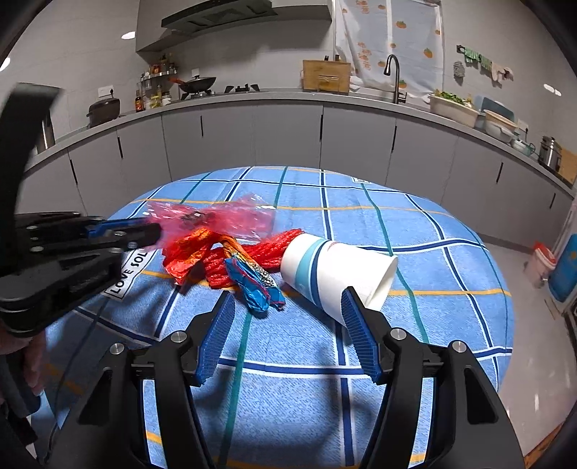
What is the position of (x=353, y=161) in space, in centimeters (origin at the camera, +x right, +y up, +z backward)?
(41.1, 45.6, -125.0)

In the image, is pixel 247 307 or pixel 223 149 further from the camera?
pixel 223 149

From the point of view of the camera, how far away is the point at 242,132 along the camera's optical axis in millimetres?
1332

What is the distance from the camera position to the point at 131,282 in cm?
20.2

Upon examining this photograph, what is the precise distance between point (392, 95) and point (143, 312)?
76.11 inches

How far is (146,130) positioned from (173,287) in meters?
1.658

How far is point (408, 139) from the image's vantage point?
106.3 centimetres

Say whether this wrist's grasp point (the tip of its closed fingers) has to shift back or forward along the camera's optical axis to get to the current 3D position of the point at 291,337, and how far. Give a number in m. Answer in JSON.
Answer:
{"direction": "forward", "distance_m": 0.042}

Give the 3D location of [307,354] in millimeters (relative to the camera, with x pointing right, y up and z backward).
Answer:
(17, -92, -158)

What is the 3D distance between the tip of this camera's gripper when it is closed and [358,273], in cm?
5.6

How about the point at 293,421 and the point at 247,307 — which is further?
the point at 247,307

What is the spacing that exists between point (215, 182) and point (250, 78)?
1.711 metres

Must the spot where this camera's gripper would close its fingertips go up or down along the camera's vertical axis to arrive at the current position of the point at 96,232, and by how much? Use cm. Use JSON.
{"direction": "up", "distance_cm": 3.9}

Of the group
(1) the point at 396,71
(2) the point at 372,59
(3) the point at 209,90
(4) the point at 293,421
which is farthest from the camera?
(3) the point at 209,90

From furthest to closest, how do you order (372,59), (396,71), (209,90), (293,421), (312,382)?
(209,90) → (372,59) → (396,71) → (312,382) → (293,421)

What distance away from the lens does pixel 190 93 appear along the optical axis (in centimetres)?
146.6

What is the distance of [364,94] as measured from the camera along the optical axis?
4.666 feet

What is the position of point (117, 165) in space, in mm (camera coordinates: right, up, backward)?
(-1132, 484, -1134)

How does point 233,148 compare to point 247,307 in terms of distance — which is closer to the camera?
point 247,307

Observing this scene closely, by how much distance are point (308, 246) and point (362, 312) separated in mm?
100

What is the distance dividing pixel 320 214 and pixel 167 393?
0.301 metres

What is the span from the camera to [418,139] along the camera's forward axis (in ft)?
3.415

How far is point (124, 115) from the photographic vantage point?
56.71 inches

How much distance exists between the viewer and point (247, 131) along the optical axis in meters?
1.317

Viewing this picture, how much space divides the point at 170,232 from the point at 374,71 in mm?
1891

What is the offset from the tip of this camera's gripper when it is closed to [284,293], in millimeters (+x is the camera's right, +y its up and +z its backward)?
(-2, -18, -82)

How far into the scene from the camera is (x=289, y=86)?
5.027 ft
